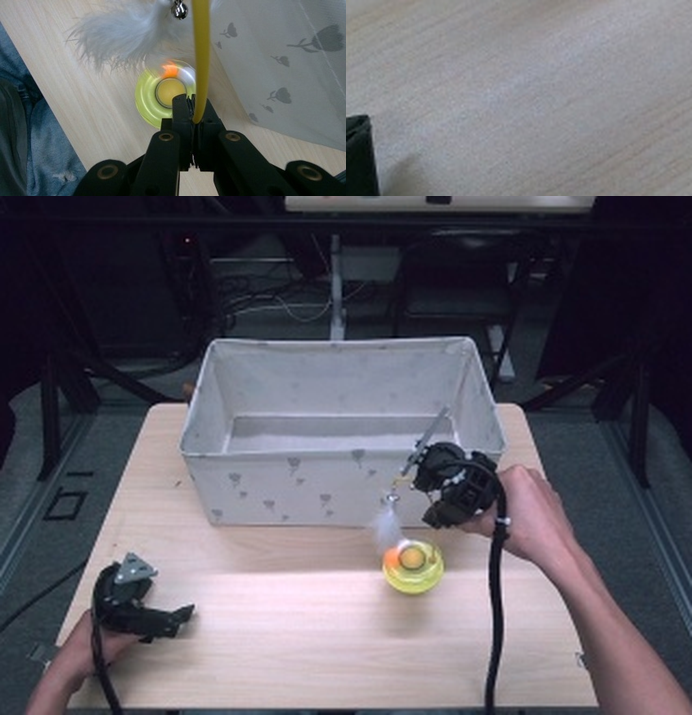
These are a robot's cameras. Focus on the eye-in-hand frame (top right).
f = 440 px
how far away is the table located at (549, 21) from point (561, 65)
(Unit: centimetres) Tell me briefly.
About 1.4 centimetres.

depth of the table located at (549, 21)
(Unit: centimetres) Tell me briefly.
Depth: 12.2 centimetres.

Could you tell me how far apart point (418, 112) and point (476, 144) really are? (Unit: centimetres) Tell me briefly.
~1.8 centimetres

